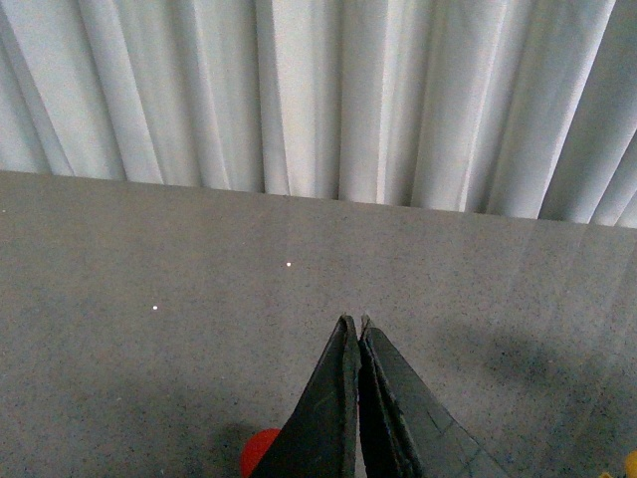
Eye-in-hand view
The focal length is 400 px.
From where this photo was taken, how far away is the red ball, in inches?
about 9.5 in
